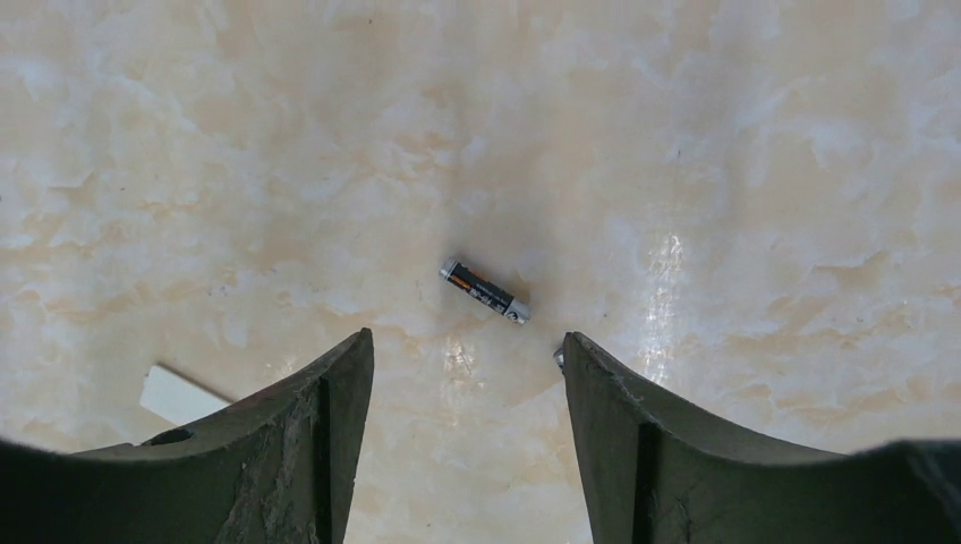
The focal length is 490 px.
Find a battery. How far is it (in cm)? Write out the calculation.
Position in the image: (485, 291)
Opposite edges: (442, 264), (528, 319)
Size in the image = sqrt((528 - 442)^2 + (319 - 264)^2) = 102 px
Physical size ≈ 4.4 cm
Depth = focal length * physical size / size in the image = 490 * 4.4 / 102 = 21.1 cm
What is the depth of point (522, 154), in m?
0.21
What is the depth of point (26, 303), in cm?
24.5
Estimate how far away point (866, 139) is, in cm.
19.1
